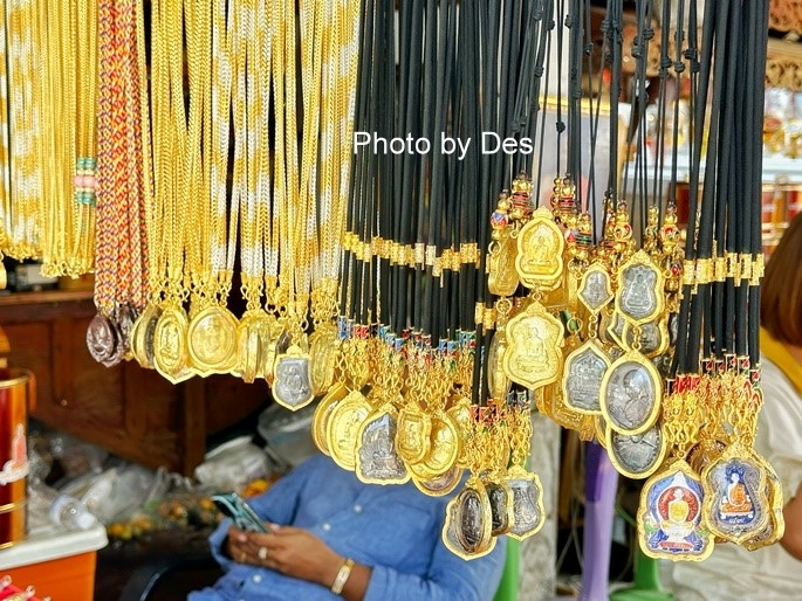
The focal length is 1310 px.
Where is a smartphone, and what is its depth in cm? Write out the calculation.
Pixel: (239, 511)
Edges: (212, 495), (266, 531)
Size in pixels = √((266 − 212)² + (531 − 495)²) = 65 px
Physical size ≈ 11.7 cm
Depth = focal length × physical size / size in pixels = 1310 × 11.7 / 65 = 235.8 cm
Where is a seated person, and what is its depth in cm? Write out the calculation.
Pixel: (341, 534)
Edges: (210, 537), (502, 553)
Size in pixels = √((502 − 210)² + (553 − 537)²) = 292 px
Physical size ≈ 52.9 cm
Depth = focal length × physical size / size in pixels = 1310 × 52.9 / 292 = 237.3 cm
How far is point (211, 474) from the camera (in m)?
3.007
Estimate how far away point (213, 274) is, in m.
1.638
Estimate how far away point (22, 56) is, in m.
1.734
